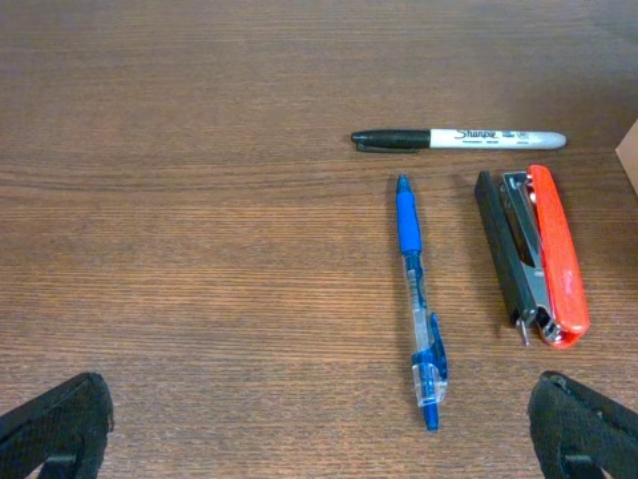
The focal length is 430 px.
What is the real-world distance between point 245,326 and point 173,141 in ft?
0.499

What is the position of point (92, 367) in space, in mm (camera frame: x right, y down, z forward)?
(-112, 64, 214)

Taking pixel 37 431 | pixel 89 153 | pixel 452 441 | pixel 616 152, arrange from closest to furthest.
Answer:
pixel 37 431 → pixel 452 441 → pixel 616 152 → pixel 89 153

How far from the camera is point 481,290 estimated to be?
0.225 metres

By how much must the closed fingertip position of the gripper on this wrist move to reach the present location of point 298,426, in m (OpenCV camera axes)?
(-0.010, 0.050, 0.099)

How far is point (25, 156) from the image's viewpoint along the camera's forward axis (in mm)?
302

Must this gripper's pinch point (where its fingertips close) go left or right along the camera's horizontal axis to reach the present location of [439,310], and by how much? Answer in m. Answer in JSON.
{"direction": "right", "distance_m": 0.061}

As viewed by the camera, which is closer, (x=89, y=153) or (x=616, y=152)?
(x=616, y=152)

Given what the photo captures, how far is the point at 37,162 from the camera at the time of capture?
29.7cm

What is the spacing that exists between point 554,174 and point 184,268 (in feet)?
0.758

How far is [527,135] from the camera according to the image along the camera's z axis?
0.273 m

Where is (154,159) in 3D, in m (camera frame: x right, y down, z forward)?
(-0.111, -0.054, 0.293)

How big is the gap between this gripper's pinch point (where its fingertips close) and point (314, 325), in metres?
0.126

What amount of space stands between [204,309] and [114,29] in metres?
0.301

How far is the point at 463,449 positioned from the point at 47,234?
257 mm

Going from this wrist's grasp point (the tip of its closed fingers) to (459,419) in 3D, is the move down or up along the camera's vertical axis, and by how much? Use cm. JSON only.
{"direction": "down", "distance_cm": 4.7}

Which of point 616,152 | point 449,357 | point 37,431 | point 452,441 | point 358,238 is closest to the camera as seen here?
point 37,431

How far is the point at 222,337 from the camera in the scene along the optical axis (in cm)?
21.9

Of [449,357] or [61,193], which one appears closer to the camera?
[449,357]

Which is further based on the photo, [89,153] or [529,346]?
[89,153]

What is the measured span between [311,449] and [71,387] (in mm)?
130

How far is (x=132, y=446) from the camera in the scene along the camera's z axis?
19.3 centimetres

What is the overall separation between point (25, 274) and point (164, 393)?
0.115m

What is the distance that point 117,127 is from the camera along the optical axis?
31.4 cm

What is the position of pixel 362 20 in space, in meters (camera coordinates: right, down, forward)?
(0.038, -0.191, 0.376)

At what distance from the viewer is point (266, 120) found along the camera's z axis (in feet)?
1.012

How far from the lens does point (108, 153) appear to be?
0.298 meters
